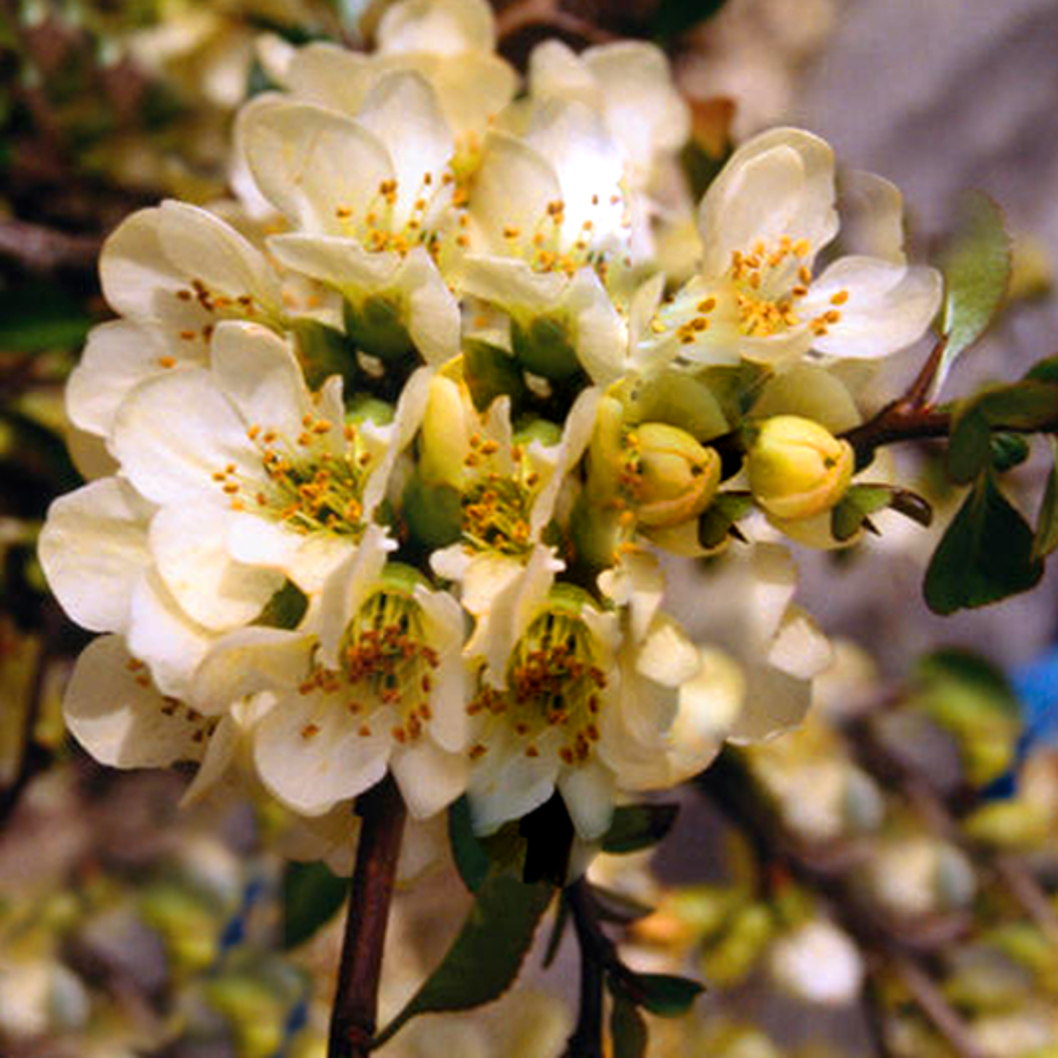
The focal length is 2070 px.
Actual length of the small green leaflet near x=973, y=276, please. ~1.0 in
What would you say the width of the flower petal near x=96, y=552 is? ~0.7 in
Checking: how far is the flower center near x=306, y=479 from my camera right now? ~10.5 in
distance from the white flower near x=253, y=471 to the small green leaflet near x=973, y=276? ~3.8 in
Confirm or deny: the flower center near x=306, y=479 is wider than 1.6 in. no
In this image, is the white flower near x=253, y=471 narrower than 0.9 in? no
